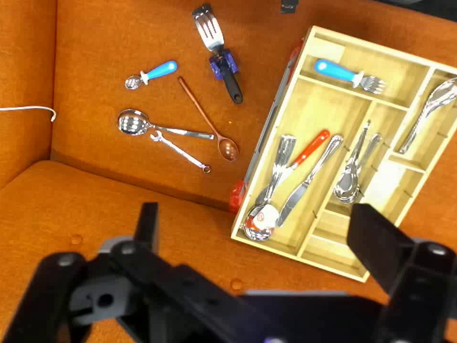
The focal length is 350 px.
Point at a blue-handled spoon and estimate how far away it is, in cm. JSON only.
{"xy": [169, 67], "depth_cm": 77.7}
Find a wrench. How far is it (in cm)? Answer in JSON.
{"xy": [158, 138], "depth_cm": 86.2}
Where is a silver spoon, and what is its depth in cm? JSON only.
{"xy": [133, 119], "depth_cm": 84.7}
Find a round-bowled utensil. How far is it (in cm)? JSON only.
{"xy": [228, 148], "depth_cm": 84.2}
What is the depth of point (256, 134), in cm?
83.1
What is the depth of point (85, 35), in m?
0.799
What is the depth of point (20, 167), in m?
0.884
